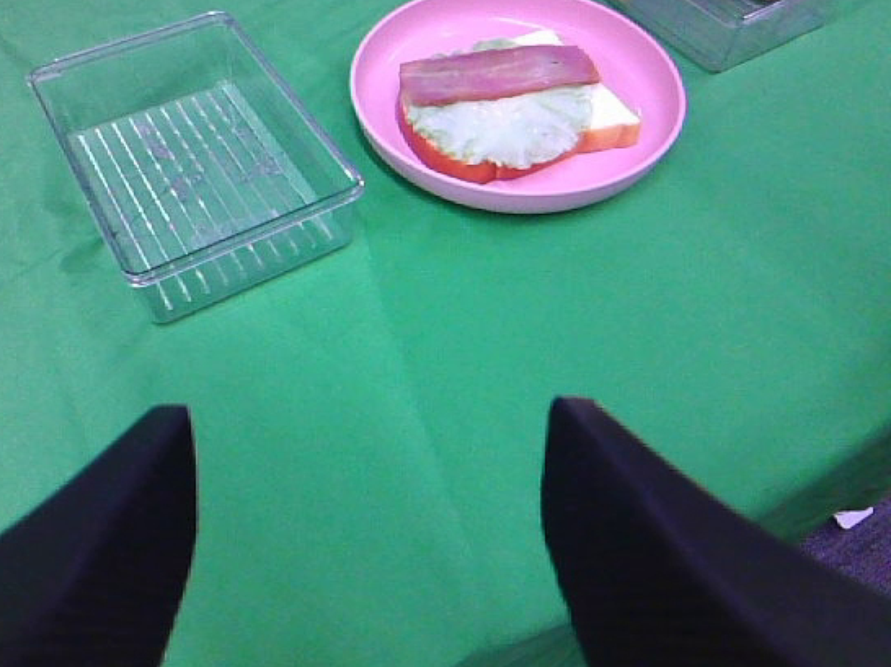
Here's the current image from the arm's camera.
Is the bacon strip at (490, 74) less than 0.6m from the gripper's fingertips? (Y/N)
Y.
